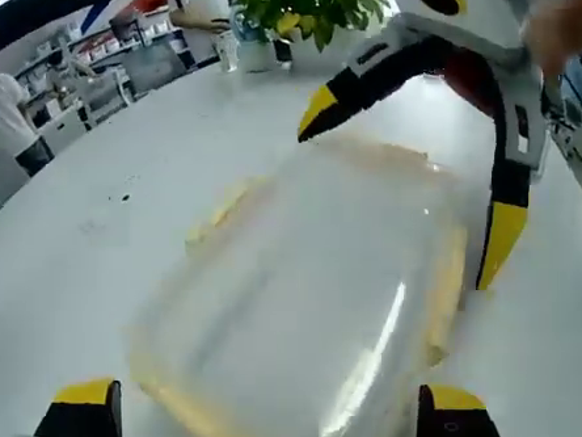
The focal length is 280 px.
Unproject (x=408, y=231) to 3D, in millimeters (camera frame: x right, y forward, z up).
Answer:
(95, 211, -8)

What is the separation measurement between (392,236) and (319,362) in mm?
114

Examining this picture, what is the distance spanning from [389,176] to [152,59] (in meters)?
2.331

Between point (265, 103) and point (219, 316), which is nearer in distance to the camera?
point (219, 316)

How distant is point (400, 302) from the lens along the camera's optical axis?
0.543ft

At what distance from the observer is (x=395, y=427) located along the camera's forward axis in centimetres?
10.7

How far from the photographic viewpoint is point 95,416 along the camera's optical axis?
5.5cm

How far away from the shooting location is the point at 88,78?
9.170 ft

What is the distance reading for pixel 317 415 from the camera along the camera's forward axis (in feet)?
0.391

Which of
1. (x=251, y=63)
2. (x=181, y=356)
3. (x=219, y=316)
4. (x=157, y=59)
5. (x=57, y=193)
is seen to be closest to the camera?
(x=181, y=356)

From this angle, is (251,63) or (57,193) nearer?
(57,193)

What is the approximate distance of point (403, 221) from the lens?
0.723 ft

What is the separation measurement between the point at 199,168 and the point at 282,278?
0.667 feet

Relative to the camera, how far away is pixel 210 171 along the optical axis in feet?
1.049

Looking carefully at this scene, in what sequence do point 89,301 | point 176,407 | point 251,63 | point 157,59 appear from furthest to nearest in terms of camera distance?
1. point 157,59
2. point 251,63
3. point 89,301
4. point 176,407

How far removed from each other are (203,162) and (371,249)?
9.45 inches

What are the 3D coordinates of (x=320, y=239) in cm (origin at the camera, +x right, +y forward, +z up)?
(2.3, 21.5, -1.6)

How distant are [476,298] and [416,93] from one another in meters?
0.452

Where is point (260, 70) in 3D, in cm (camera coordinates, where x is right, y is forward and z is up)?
(-8.1, 72.2, 43.2)

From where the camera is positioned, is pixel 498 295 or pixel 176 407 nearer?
pixel 176 407

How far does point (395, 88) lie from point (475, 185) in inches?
5.99

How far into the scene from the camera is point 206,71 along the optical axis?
94.3cm

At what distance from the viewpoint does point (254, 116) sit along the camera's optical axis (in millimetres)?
435
